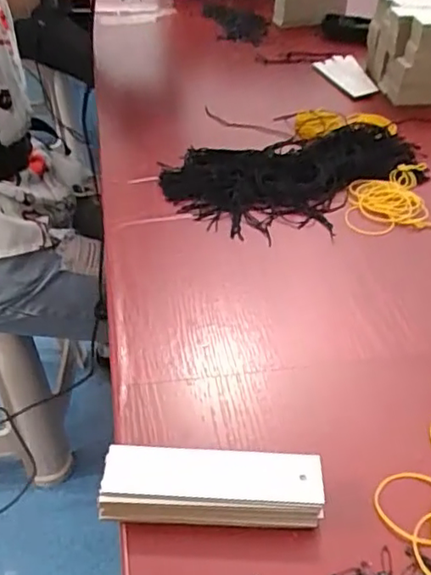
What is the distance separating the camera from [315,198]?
2.007 ft

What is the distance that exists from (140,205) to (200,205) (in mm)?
62

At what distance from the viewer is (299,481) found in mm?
348

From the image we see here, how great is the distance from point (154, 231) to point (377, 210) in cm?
22.4

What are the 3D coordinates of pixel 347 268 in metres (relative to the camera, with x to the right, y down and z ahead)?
(0.119, -0.017, 0.542)

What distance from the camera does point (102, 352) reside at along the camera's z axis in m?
1.443

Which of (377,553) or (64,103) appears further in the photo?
(64,103)

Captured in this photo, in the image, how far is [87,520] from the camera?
1.157 metres

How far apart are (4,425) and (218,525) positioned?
0.888 meters

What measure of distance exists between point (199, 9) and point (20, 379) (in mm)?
789

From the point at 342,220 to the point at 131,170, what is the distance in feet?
0.759

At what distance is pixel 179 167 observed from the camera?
66.4 centimetres

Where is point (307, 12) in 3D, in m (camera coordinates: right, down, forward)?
(0.154, -0.461, 1.013)

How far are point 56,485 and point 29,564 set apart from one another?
164mm

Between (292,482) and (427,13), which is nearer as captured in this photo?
(292,482)

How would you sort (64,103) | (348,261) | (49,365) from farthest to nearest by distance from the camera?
(64,103) > (49,365) > (348,261)

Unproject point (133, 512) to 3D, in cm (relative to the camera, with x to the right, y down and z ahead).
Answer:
(-4.8, 13.1, 34.5)

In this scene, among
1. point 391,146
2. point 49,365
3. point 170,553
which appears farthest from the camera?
point 49,365

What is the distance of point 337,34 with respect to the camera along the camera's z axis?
990 mm

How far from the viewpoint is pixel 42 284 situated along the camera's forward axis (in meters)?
0.869

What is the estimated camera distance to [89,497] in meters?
1.204

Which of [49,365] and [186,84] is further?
[49,365]

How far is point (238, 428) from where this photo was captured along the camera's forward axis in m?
0.403
